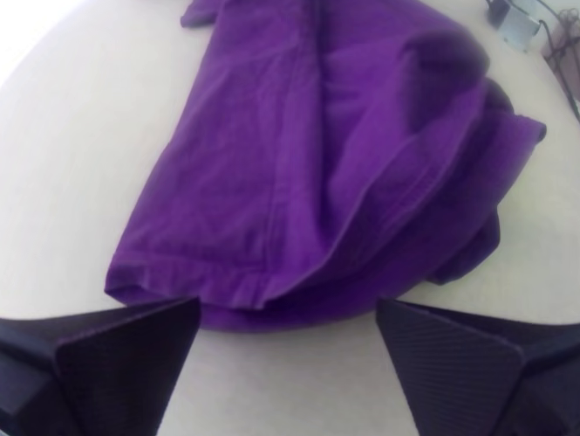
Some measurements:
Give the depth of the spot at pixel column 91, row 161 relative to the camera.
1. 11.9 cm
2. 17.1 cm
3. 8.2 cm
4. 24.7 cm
2
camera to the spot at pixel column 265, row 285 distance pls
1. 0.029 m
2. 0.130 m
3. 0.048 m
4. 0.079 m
2
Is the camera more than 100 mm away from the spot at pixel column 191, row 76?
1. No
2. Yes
2
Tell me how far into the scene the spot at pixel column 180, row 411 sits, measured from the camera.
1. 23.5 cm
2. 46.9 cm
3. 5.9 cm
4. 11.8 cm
4
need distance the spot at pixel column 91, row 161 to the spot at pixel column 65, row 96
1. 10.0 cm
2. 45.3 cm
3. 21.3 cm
1
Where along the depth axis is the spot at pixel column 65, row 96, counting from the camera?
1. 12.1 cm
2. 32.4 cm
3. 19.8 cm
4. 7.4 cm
3
